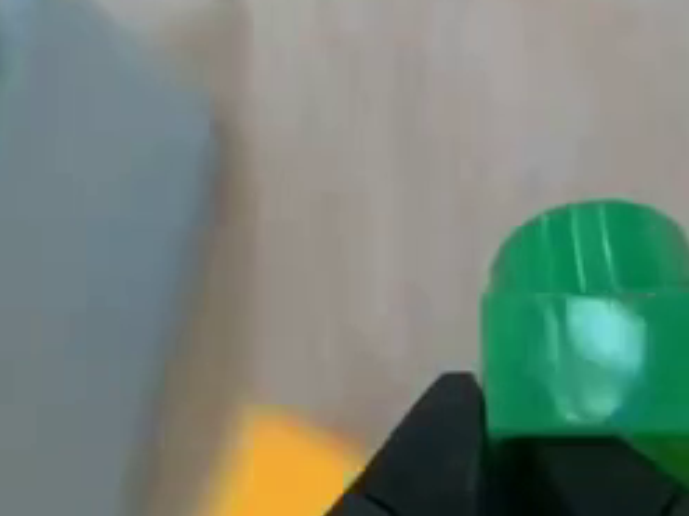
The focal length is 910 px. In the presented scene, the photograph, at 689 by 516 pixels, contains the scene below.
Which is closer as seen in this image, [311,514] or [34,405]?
[311,514]

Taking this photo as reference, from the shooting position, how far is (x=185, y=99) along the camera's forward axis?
0.25 metres

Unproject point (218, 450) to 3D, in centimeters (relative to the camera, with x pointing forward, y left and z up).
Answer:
(23.8, 3.2, -5.0)

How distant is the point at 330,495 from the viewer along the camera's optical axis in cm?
18.6

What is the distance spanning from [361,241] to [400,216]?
0.01m

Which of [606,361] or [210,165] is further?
[210,165]

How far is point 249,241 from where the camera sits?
0.825 ft

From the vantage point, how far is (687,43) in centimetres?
20.6

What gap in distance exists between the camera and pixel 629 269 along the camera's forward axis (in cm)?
10.2

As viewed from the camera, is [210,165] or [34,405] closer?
[34,405]

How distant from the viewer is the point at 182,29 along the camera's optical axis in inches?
11.33

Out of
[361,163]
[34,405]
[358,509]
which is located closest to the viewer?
[358,509]

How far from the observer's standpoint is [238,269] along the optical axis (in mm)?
251

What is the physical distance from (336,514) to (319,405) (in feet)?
0.52

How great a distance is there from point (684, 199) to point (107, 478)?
0.16 metres

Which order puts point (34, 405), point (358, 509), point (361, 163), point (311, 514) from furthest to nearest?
point (361, 163)
point (34, 405)
point (311, 514)
point (358, 509)

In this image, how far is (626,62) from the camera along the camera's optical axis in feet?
0.70

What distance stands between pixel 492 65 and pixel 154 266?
0.10m

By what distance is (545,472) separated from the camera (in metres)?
0.08

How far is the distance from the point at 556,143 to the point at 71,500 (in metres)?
0.15

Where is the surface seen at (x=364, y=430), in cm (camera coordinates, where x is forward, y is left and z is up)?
(21.9, -0.5, -4.2)

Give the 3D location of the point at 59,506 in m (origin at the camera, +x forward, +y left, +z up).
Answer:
(0.223, 0.068, -0.060)
